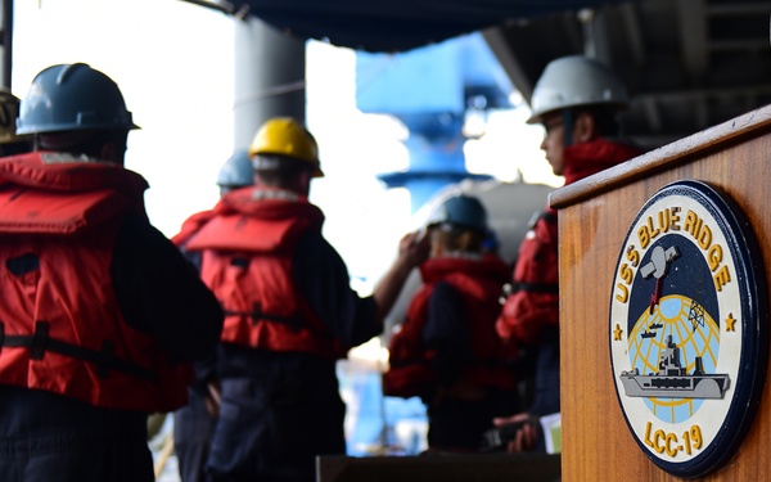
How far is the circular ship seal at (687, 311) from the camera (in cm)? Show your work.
Opposite edges: (685, 179), (683, 478)
Physical span ≈ 38.1 cm
Apparent span = √((685 - 683)² + (478 - 179)²) = 299 px
Focal length ≈ 1250 px
Distance = focal length · physical span / apparent span = 1250 · 38.1 / 299 = 159.3 cm
